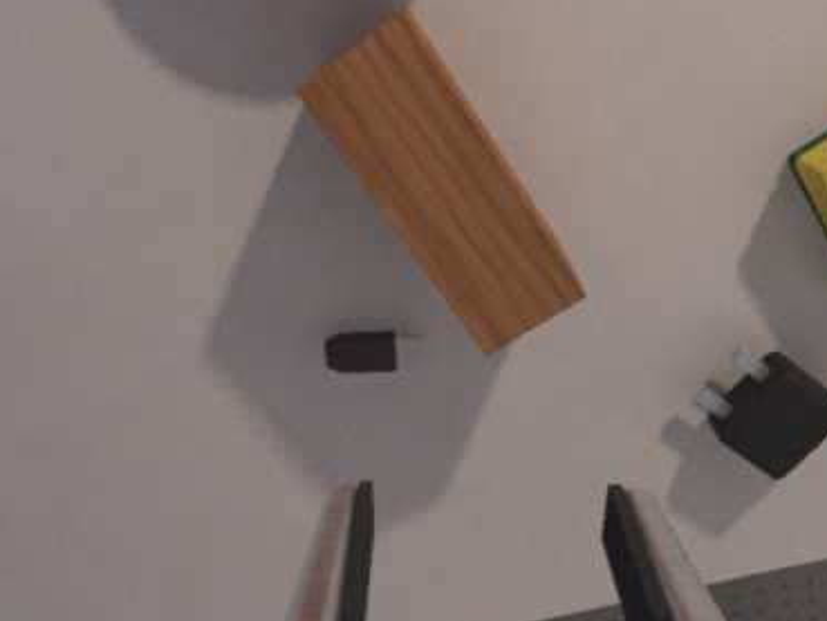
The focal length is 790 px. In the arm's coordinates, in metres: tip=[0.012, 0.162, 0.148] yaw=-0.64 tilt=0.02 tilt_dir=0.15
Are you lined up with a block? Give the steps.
Block: at (442, 182)
Where the gripper would land: (450, 222)
Error right in the picture ≈ -0.002 m
Error up in the picture ≈ 0.013 m
Picture right, in the arm's axes = (cos(yaw), sin(yaw)) = (cos(-0.64), sin(-0.64)) = (0.802, -0.597)
Picture up, in the arm's axes = (-sin(yaw), cos(yaw)) = (0.597, 0.802)
Move = error right × picture right + error up × picture up = -0.002 × (0.802, -0.597) + 0.013 × (0.597, 0.802) = (0.006, 0.012) m
New position = tip + move = (0.012, 0.162) + (0.006, 0.012) = (0.018, 0.174) m
Distance to move = √(0.006² + 0.012²) = 0.013 m
Lined up (within 0.02 m)? 0.013 < 0.02, so yes
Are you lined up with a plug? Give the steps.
Plug: at (373, 353)
Where the gripper would land: (450, 222)
Error right in the picture ≈ -0.028 m
Error up in the picture ≈ -0.072 m
Picture right, in the arm's axes = (cos(yaw), sin(yaw)) = (cos(-0.64), sin(-0.64)) = (0.802, -0.597)
Picture up, in the arm's axes = (-sin(yaw), cos(yaw)) = (0.597, 0.802)
Move = error right × picture right + error up × picture up = -0.028 × (0.802, -0.597) + (-0.072) × (0.597, 0.802) = (-0.065, -0.041) m
New position = tip + move = (0.012, 0.162) + (-0.065, -0.041) = (-0.053, 0.121) m
Distance to move = √((-0.065)² + (-0.041)²) = 0.077 m
Lined up (within 0.02 m)? 0.077 ≥ 0.02, so no
